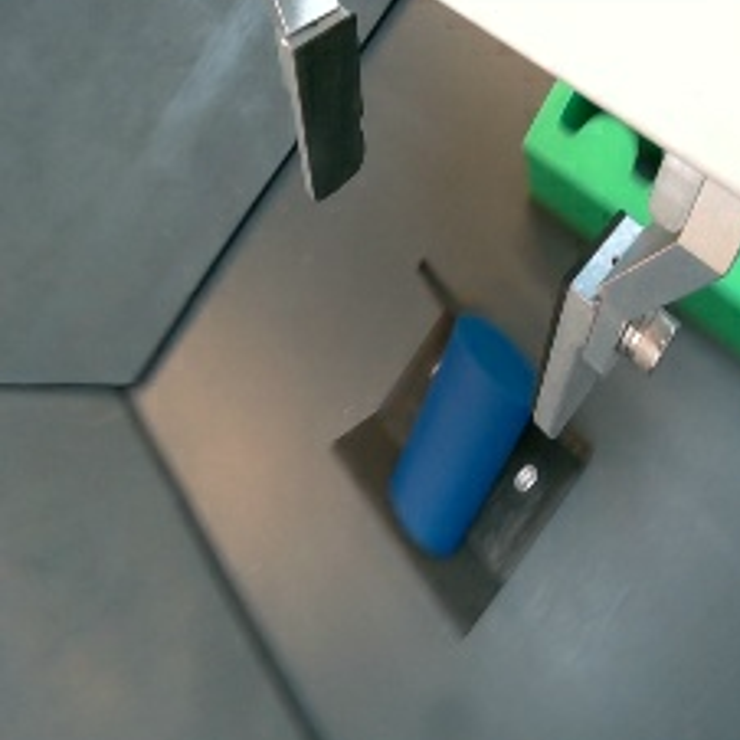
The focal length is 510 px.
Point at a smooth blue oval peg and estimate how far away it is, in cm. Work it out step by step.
Location: (476, 410)
Endpoints: (416, 419), (506, 456)
Span in pixels = √((506 − 416)² + (456 − 419)²) = 97 px
Actual span ≈ 5.3 cm
Depth = focal length × actual span / span in pixels = 510 × 5.3 / 97 = 27.9 cm
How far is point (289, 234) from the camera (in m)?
0.405
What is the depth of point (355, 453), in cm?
32.9
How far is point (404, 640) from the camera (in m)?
0.334
